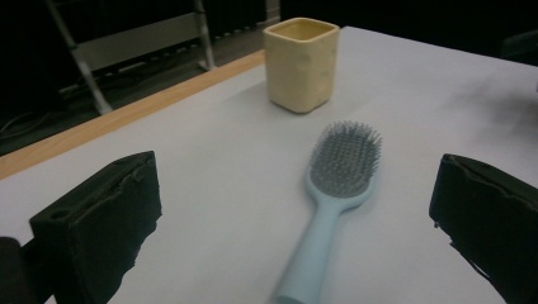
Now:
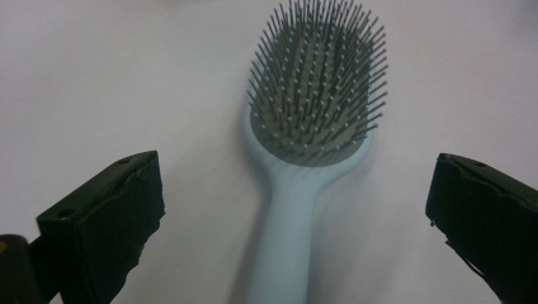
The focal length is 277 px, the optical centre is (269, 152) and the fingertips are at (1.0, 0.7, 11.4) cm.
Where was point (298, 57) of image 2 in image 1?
[336, 147]
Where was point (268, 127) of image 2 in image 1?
[317, 174]
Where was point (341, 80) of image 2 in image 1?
[357, 157]
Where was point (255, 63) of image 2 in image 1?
[315, 149]
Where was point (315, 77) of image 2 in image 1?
[344, 155]
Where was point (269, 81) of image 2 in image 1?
[322, 156]
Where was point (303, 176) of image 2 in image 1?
[333, 202]
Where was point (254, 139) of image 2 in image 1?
[310, 182]
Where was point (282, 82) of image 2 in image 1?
[327, 157]
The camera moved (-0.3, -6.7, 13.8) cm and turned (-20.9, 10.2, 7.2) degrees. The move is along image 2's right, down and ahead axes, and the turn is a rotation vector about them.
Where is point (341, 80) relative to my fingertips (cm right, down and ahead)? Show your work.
Match in image 1: (357, 157)
Lens distortion: small
With the camera's turn undone = (357, 157) rotated by (20.9, -10.2, -7.2) degrees = (302, 45)
Parallax in x = 302 − 341 = -39 px
Pixels from centre = 302 − 269 = 33 px
Depth = (focal length × move right − pixels from centre × move ahead) ÷ parallax = (277 × (-0.3) − 33 × 13.8) ÷ (-39) = (-83.1 − 455.4) ÷ (-39) = -538.5 ÷ (-39) = 13.8 cm
Right of the camera = (x − centre x) × depth ÷ focal length = (341 − 269) × 13.8 ÷ 277 = 3.6 cm
Down from the camera = (y − centre y) × depth ÷ focal length = (80 − 152) × 13.8 ÷ 277 = -3.6 cm
From the fingertips = (right, down, depth) − fingertips = (3.6, -3.6, 13.8) − (1.0, 0.7, 11.4) = (2.6, -4.3, 2.4) cm
Between the fingers? no
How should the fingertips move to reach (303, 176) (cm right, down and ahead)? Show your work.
Match in image 1: (333, 202)
Lens distortion: small
With the camera's turn undone = (333, 202) rotated by (20.9, -10.2, -7.2) degrees = (282, 95)
Parallax in y = 95 − 176 = -81 px
Pixels from centre = 95 − 152 = -57 px
Depth = (focal length × move down − pixels from centre × move ahead) ÷ parallax = (277 × (-6.7) − (-57) × 13.8) ÷ (-81) = (-1855.9 − (-786.6)) ÷ (-81) = -1069.3 ÷ (-81) = 13.2 cm
Right of the camera = (x − centre x) × depth ÷ focal length = (303 − 269) × 13.2 ÷ 277 = 1.6 cm
Down from the camera = (y − centre y) × depth ÷ focal length = (176 − 152) × 13.2 ÷ 277 = 1.1 cm
From the fingertips = (right, down, depth) − fingertips = (1.6, 1.1, 13.2) − (1.0, 0.7, 11.4) = (0.6, 0.4, 1.8) cm
Between the fingers? no
